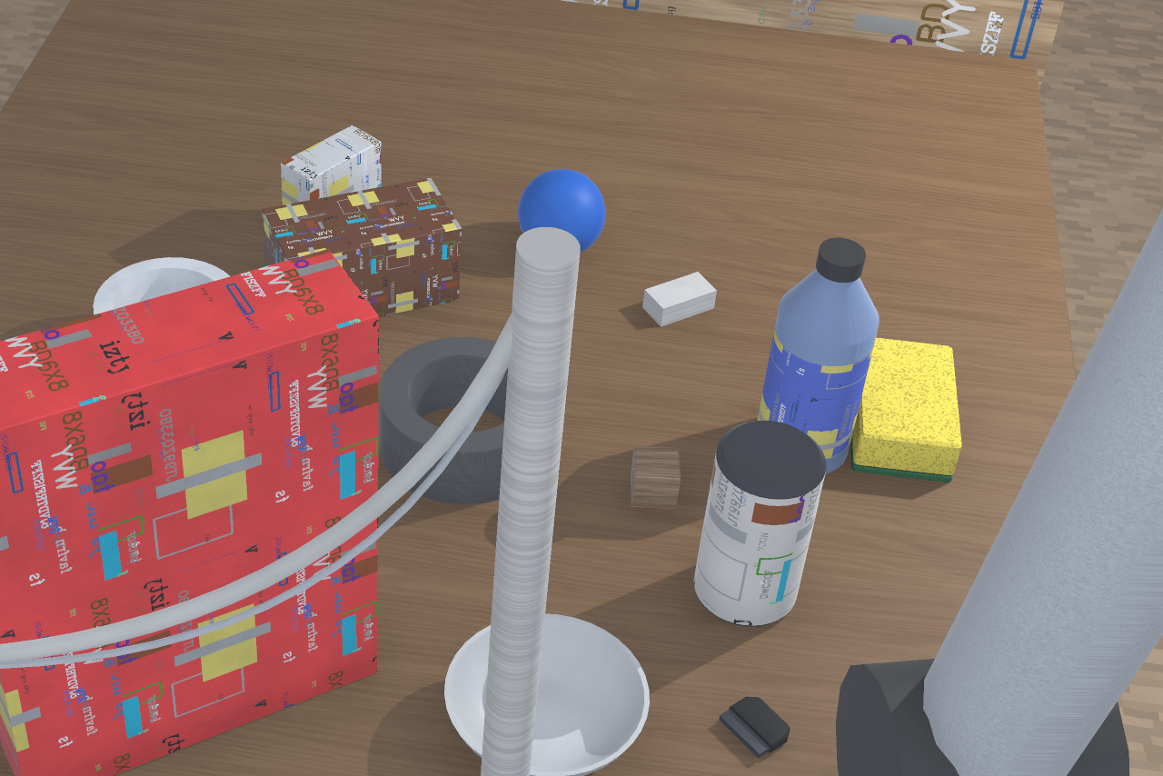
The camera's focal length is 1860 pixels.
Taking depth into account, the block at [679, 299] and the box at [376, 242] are twenty-three centimetres apart.
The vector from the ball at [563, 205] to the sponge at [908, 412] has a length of thirty centimetres.
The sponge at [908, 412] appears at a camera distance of one hundred twenty-seven centimetres.
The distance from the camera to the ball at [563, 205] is one hundred thirty-eight centimetres.
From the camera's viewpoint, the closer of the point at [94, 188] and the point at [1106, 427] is the point at [1106, 427].
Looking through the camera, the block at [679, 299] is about one hundred thirty-seven centimetres away.
